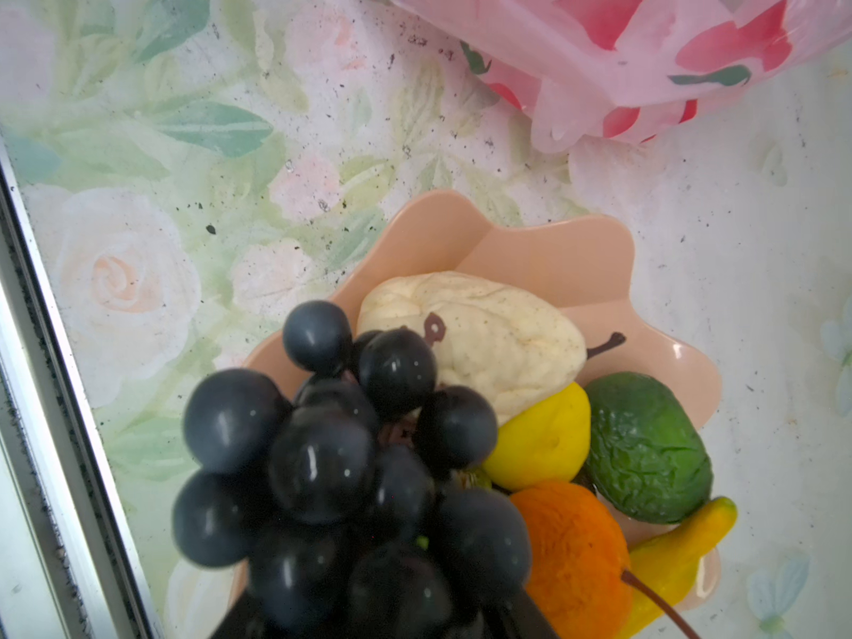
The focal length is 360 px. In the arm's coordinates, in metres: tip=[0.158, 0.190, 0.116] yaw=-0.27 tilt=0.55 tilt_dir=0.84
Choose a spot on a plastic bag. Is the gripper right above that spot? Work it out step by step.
Plastic bag: at (617, 70)
Going straight down, the gripper lands at: (325, 440)
Offset right in the picture ~ 0.130 m
Offset up in the picture ~ 0.171 m
Picture right, in the arm's axes = (cos(yaw), sin(yaw)) = (cos(-0.27), sin(-0.27)) = (0.964, -0.267)
Picture up, in the arm's axes = (-sin(yaw), cos(yaw)) = (0.267, 0.964)
Move = offset right * picture right + offset up * picture up = 0.130 * (0.964, -0.267) + 0.171 * (0.267, 0.964) = (0.171, 0.130) m
Target = tip + move = (0.158, 0.190) + (0.171, 0.130) = (0.329, 0.320) m
Distance to move = sqrt(0.171**2 + 0.130**2) = 0.215 m
Lined up (within 0.02 m)? 0.215 >= 0.02, so no
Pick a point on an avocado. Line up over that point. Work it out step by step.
Avocado: at (649, 464)
Going straight down, the gripper lands at: (325, 440)
Offset right in the picture ~ 0.134 m
Offset up in the picture ~ -0.002 m
Picture right, in the arm's axes = (cos(yaw), sin(yaw)) = (cos(-0.27), sin(-0.27)) = (0.964, -0.267)
Picture up, in the arm's axes = (-sin(yaw), cos(yaw)) = (0.267, 0.964)
Move = offset right * picture right + offset up * picture up = 0.134 * (0.964, -0.267) + (-0.002) * (0.267, 0.964) = (0.129, -0.038) m
Target = tip + move = (0.158, 0.190) + (0.129, -0.038) = (0.287, 0.152) m
Distance to move = sqrt(0.129**2 + (-0.038)**2) = 0.134 m
Lined up before the move (within 0.02 m)? 0.134 >= 0.02, so no
